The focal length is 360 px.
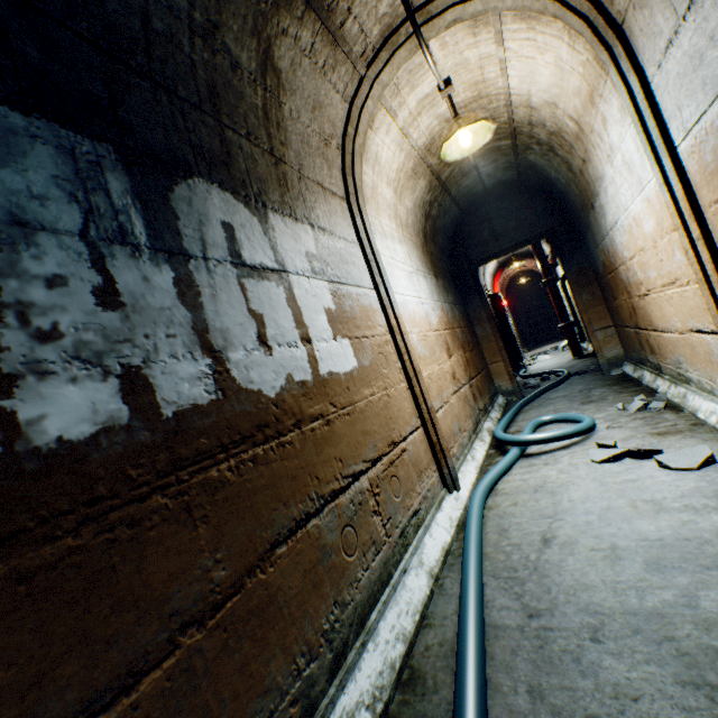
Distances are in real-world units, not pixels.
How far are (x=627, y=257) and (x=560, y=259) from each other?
204 centimetres

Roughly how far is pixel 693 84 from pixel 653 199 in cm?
88

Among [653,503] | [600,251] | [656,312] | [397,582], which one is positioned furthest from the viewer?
[600,251]

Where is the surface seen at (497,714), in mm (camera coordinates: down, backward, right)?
(1019, -1030, 398)

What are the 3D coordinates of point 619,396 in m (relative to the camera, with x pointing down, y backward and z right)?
(0.39, -3.76, 2.73)

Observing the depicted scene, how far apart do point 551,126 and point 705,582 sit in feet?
12.0

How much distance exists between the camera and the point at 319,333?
1701 millimetres

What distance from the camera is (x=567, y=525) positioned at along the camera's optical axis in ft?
5.97

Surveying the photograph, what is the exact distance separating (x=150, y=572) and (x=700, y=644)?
1500 mm

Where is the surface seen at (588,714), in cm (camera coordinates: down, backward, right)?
(94, -95, 61)

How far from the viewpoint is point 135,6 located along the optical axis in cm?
124

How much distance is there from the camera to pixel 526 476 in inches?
101

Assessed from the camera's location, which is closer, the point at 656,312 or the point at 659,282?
the point at 659,282

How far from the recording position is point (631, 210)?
103 inches

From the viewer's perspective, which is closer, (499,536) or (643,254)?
(499,536)

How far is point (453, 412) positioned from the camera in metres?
3.20

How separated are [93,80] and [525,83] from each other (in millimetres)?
3136

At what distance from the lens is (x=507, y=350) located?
8.52 meters

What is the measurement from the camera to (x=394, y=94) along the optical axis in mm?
2727

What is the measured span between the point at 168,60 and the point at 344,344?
134cm

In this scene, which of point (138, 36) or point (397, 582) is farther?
point (397, 582)

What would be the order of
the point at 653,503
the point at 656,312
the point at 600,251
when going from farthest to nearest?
the point at 600,251 → the point at 656,312 → the point at 653,503

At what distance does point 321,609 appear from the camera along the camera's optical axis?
46.1 inches
